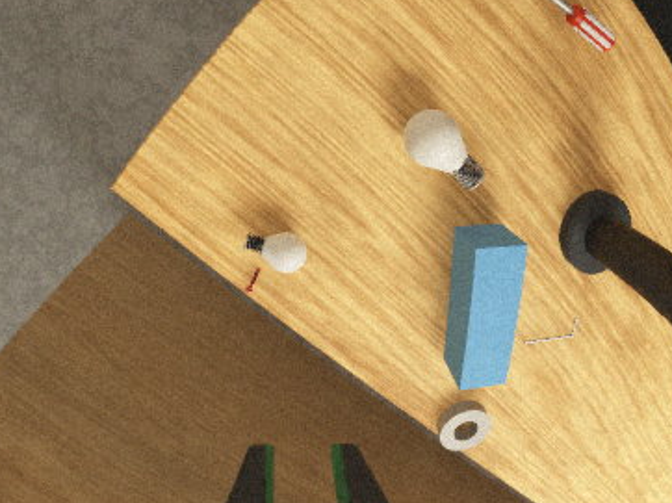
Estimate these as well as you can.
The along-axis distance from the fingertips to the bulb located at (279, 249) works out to 28.8 cm.
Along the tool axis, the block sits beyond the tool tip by 25.7 cm.
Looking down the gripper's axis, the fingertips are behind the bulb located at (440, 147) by 27.1 cm.
